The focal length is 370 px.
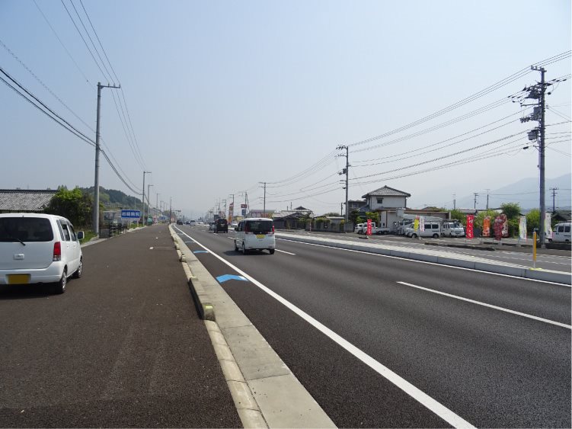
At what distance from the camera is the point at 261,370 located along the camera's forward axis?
426 centimetres

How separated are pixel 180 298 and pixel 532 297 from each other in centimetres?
824

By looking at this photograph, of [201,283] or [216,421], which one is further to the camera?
[201,283]

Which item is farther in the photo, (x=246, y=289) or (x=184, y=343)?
(x=246, y=289)

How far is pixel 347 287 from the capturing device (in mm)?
9805

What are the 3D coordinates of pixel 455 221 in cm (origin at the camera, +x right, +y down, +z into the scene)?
(2408, 97, 5234)

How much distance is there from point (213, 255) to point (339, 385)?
51.9 feet

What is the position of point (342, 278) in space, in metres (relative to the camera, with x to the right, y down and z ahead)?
(1.74, 1.98, 11.40)

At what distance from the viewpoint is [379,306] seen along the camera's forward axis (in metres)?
7.61

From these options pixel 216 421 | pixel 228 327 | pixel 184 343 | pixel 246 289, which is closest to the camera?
pixel 216 421

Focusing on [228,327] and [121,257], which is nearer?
[228,327]

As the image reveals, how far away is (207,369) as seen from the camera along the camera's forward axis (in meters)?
4.15

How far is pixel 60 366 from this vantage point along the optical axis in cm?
416

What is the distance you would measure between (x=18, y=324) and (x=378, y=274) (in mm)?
9740

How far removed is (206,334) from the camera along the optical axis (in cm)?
544

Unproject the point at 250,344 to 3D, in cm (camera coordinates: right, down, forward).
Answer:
(-49, 182, 517)

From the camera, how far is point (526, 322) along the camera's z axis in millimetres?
6586

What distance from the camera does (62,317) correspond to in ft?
20.7

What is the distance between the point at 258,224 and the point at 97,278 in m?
10.1

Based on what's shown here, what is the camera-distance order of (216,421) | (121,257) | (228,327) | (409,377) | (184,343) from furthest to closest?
1. (121,257)
2. (228,327)
3. (184,343)
4. (409,377)
5. (216,421)

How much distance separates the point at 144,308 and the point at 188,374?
3477 millimetres

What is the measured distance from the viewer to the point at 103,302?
24.5 feet

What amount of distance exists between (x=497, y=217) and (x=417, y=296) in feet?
100
